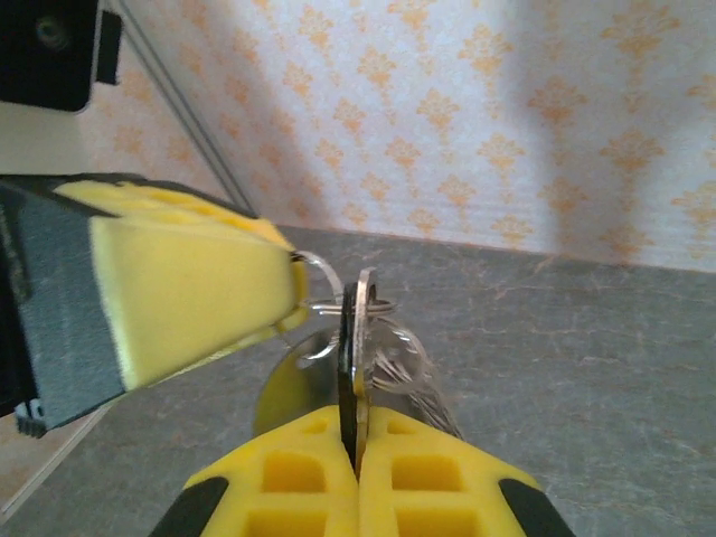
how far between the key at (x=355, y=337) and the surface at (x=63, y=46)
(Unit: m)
0.120

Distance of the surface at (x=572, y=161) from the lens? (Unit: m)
0.502

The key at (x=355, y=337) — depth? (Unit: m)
0.067

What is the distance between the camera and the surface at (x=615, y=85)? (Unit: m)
0.424

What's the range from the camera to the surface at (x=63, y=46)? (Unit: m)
0.119

